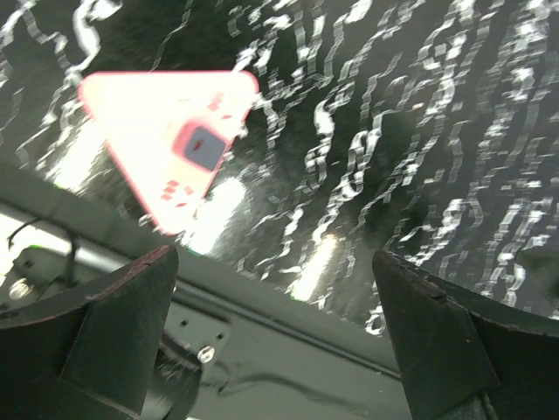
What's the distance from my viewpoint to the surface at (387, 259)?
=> 13.6 centimetres from the camera.
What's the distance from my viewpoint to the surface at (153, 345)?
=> 12.0 centimetres from the camera.
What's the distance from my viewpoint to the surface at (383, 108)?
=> 37.3 centimetres from the camera.
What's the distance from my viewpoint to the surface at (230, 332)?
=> 35.1 centimetres from the camera.
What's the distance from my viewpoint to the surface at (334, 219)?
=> 37.7 centimetres from the camera.
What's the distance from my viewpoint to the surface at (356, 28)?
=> 34.6 centimetres from the camera.
